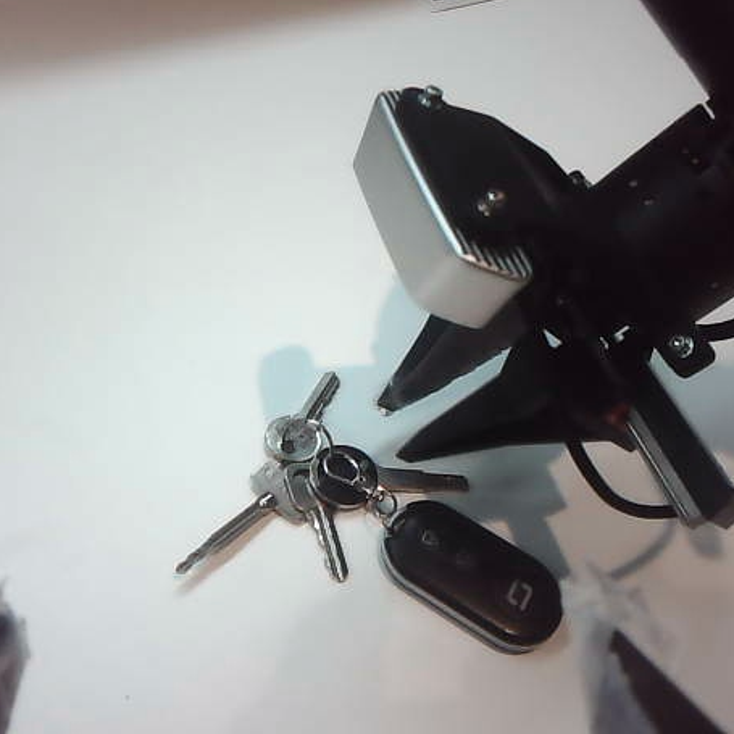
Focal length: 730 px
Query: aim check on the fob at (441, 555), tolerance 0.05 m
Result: no
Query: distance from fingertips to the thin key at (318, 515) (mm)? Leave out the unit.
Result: 189
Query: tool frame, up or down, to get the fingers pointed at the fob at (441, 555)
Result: down
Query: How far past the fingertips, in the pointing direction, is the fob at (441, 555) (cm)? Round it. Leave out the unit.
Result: 13
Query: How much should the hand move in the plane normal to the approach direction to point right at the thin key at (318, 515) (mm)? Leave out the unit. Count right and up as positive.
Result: -11, -113
